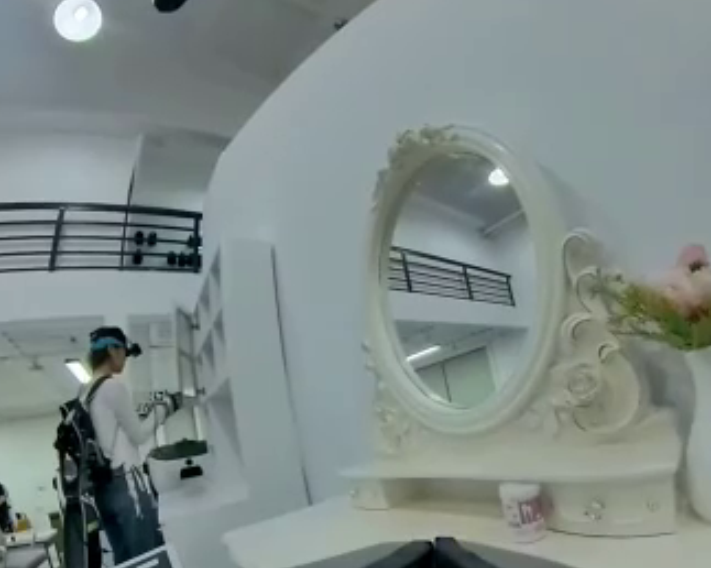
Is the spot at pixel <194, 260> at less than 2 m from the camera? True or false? false
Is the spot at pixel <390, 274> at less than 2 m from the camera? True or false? true
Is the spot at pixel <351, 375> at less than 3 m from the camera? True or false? true
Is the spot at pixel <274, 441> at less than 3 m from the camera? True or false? true
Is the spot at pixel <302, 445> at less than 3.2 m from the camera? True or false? true
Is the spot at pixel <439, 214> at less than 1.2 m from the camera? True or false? true
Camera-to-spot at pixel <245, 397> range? The spot at pixel <245, 397> appears at a camera distance of 1.31 m.
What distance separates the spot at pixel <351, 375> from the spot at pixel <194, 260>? The segment joining the spot at pixel <351, 375> and the spot at pixel <194, 260> has a length of 3.27 m.
